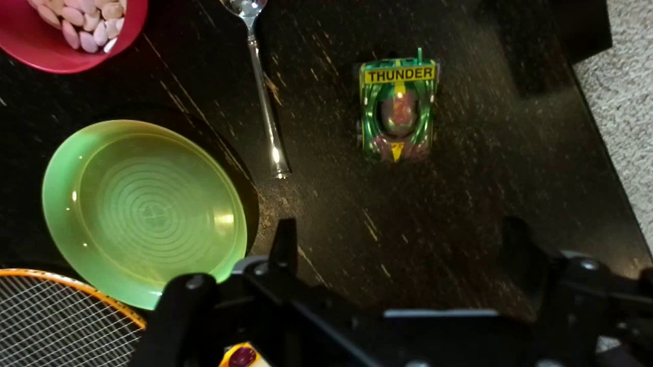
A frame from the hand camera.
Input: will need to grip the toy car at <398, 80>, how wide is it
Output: 0.049 meters
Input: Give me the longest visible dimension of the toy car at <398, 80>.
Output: 0.073 meters
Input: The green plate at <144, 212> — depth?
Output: 0.358 meters
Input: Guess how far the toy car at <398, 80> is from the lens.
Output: 0.253 meters
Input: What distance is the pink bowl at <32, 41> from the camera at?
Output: 0.297 meters
